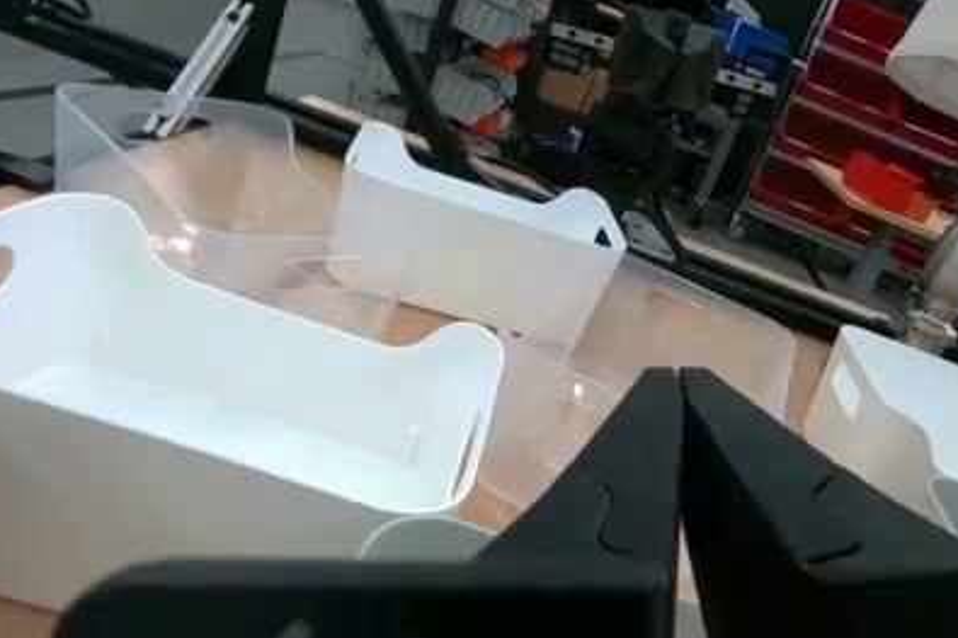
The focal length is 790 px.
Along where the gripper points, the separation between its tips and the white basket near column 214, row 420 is 204 mm.
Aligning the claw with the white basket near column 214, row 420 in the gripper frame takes 178 mm left and 130 mm down.
